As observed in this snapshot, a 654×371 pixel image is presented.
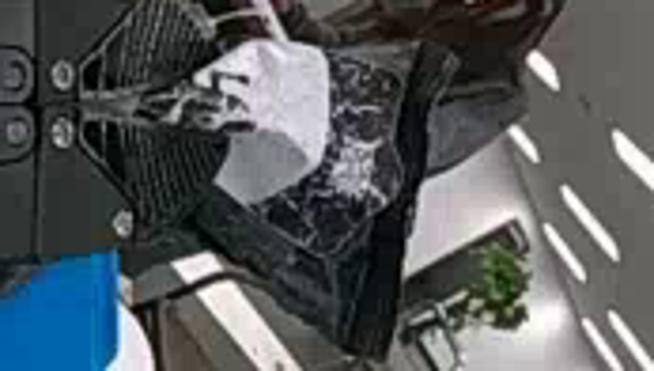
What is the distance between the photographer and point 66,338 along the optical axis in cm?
55.5

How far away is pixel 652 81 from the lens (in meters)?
4.591

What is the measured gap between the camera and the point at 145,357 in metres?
0.805

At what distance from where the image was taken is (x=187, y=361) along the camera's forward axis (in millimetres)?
1956

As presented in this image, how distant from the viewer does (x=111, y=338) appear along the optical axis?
559 millimetres

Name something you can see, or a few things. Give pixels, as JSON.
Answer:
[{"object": "crinkled packet", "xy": [353, 191]}]
